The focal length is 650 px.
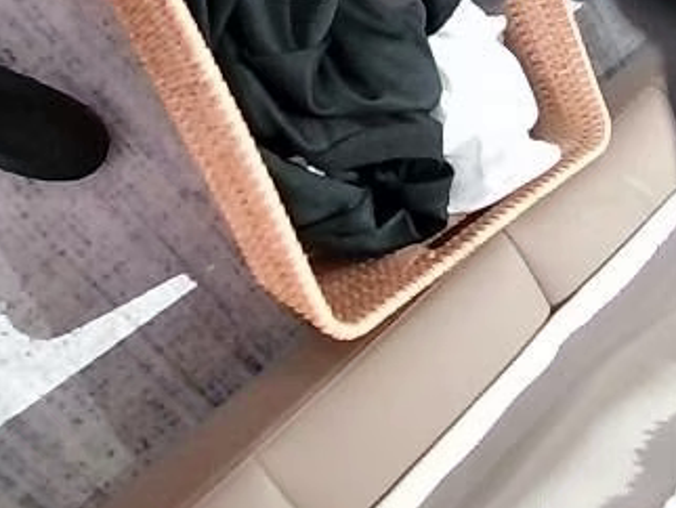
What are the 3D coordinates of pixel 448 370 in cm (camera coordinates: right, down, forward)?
(7.1, 7.5, 42.3)

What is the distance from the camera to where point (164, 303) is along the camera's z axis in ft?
1.855

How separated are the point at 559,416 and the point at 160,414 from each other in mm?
320

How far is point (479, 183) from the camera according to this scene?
48.5 cm

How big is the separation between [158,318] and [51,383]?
84mm

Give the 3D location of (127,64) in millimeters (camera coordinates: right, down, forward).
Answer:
(-155, -144, 524)

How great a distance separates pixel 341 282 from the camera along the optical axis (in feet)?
1.511

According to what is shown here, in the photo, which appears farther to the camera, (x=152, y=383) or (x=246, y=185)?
(x=152, y=383)

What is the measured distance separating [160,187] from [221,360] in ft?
0.493

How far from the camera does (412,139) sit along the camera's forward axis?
0.470 metres

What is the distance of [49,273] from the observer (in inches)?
21.26

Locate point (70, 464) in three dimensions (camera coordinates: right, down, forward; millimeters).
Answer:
(-196, 157, 563)

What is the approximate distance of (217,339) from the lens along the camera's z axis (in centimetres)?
58.1

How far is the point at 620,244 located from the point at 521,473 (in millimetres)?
231

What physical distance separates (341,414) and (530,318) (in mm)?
159

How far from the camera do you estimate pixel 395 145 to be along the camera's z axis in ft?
1.541

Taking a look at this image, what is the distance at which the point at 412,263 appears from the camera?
1.458 ft

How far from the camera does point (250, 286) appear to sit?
1.909 feet

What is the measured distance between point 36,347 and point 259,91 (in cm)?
25.8
